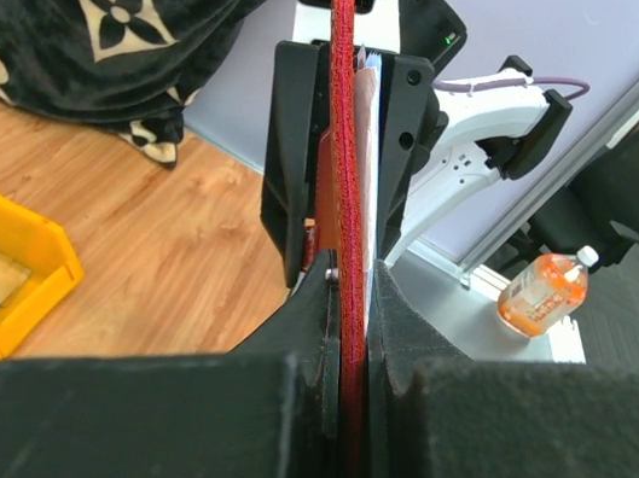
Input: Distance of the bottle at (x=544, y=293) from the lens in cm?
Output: 91 centimetres
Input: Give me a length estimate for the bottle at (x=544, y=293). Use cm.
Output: 20 centimetres
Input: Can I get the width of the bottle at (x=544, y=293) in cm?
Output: 11 centimetres
